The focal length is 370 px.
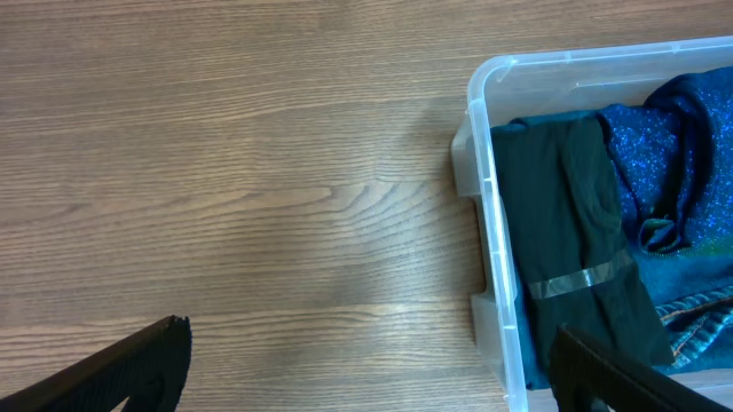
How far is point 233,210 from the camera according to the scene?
38.7cm

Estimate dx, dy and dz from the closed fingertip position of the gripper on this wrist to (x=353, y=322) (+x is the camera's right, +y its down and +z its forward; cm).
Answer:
(-1.5, 8.4, 28.4)

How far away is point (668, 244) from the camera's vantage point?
0.292 metres

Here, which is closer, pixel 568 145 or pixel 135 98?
pixel 568 145

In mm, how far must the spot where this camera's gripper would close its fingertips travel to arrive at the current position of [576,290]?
242

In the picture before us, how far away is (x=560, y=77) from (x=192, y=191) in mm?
359

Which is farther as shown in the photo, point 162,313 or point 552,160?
point 162,313

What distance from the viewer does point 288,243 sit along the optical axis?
15.17 inches

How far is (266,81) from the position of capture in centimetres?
40.1

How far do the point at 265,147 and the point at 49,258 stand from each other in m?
0.249

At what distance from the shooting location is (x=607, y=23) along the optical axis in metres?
0.416

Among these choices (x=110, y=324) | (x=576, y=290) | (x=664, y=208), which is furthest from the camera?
(x=110, y=324)

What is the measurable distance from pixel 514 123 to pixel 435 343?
0.234 meters

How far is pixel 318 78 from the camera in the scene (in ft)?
1.321

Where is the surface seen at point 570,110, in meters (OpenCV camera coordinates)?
(0.194, -0.093, 0.354)

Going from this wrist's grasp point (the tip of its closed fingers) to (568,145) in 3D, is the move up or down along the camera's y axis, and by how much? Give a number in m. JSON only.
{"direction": "up", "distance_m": 0.080}

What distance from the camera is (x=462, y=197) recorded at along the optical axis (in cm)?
39.3

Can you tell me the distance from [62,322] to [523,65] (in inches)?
19.21

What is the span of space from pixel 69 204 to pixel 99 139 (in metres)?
0.075

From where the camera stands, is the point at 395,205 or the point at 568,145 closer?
the point at 568,145

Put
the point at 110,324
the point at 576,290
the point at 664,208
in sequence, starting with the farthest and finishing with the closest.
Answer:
1. the point at 110,324
2. the point at 664,208
3. the point at 576,290

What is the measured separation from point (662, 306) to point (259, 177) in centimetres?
40.0

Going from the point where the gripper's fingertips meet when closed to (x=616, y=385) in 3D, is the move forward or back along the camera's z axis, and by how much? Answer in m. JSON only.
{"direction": "back", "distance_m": 0.025}

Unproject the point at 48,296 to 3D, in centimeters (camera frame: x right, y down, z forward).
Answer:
(-32.7, 9.2, 37.6)

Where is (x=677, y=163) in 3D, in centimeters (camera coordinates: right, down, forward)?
(25.5, -3.6, 30.4)

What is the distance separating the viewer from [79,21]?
1.324ft

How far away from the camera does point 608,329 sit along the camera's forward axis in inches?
11.00
